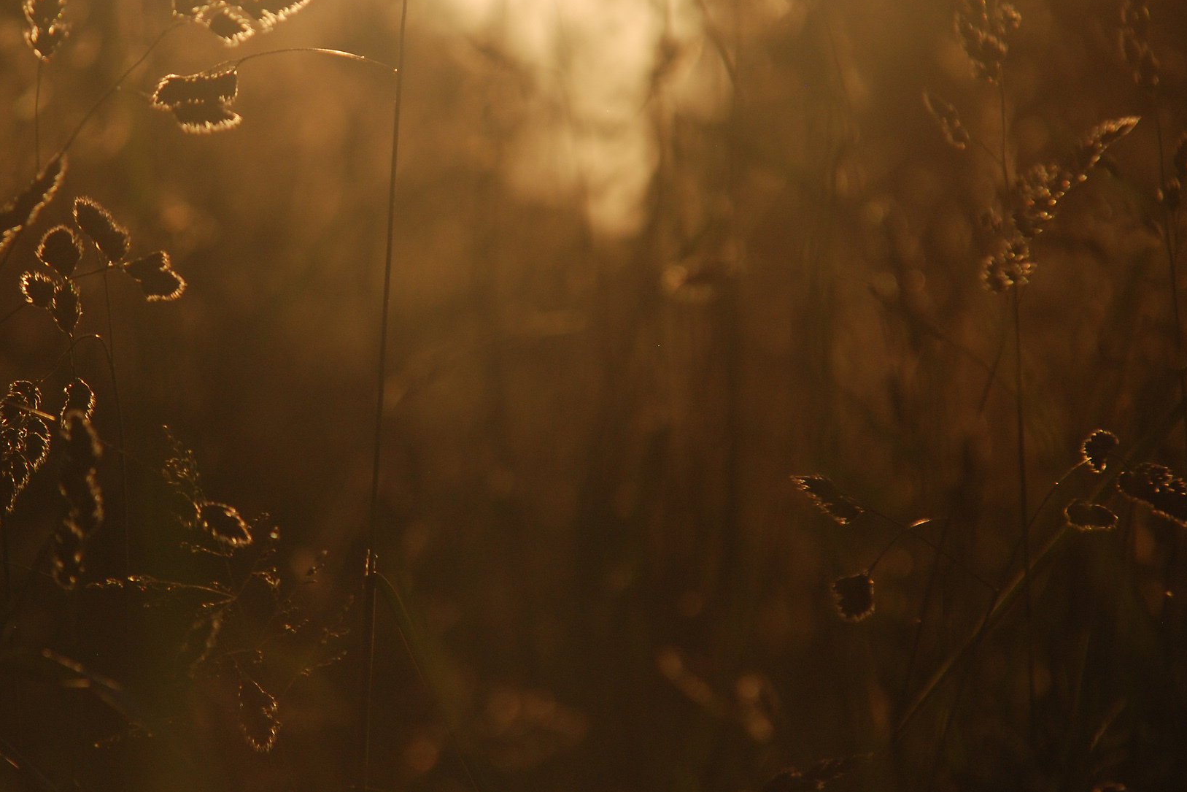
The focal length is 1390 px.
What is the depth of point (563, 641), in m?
0.605
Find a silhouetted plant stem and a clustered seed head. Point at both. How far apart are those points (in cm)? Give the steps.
Silhouetted plant stem: pixel (385, 325), depth ≈ 36.6 cm
Clustered seed head: pixel (1043, 205), depth ≈ 41.0 cm
Gap across the image ≈ 19.7 cm
Depth gap = 41.0 - 36.6 = 4.4 cm
Distance = sqrt(gap across the image^2 + depth gap^2) = sqrt(19.7^2 + 4.4^2) = 20.2 cm
